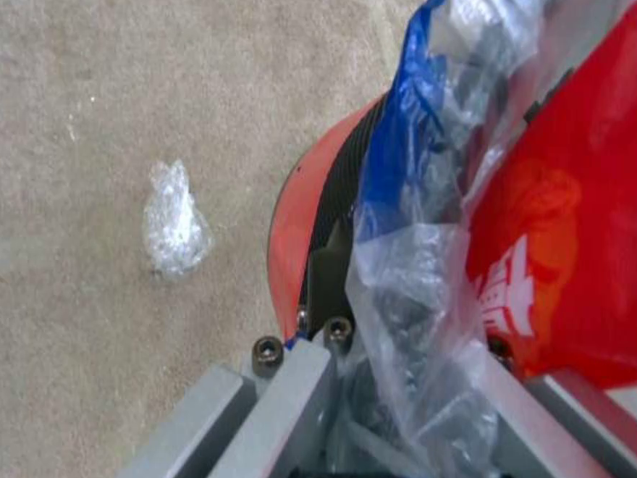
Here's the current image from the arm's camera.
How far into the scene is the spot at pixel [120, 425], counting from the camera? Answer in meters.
0.396 m
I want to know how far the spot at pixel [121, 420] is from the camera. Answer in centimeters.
39.7 cm
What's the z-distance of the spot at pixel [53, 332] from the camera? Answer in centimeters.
39.2 cm
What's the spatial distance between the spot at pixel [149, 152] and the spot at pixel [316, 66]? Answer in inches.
12.9 in
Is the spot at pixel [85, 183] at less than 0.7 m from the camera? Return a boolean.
True
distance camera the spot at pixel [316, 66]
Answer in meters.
0.664 m
